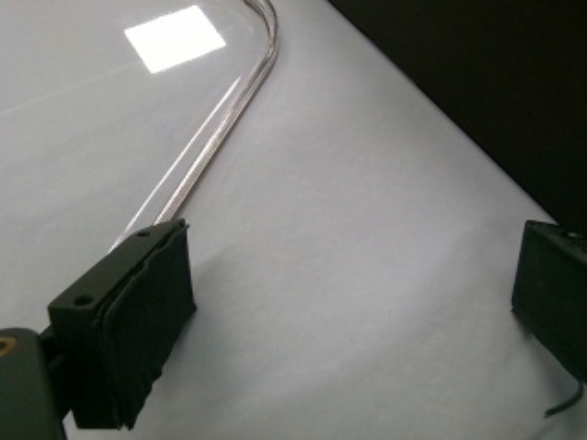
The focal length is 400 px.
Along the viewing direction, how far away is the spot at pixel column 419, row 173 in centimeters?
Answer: 11.9 centimetres
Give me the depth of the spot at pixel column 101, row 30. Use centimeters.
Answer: 15.8 centimetres
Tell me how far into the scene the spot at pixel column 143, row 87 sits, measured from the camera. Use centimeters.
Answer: 14.2 centimetres
